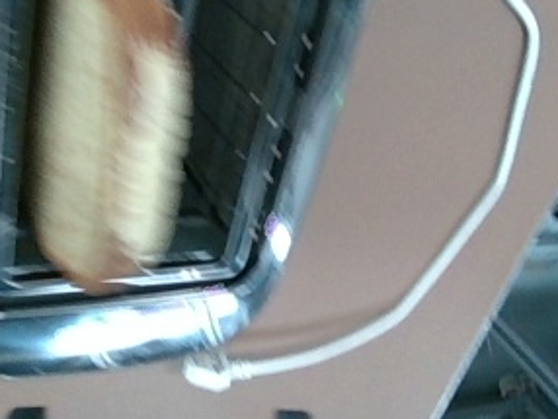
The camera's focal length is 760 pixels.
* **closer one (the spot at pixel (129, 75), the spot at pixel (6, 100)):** spot at pixel (129, 75)
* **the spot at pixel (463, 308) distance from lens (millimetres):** 735
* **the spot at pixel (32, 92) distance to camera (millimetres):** 236
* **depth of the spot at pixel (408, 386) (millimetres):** 774
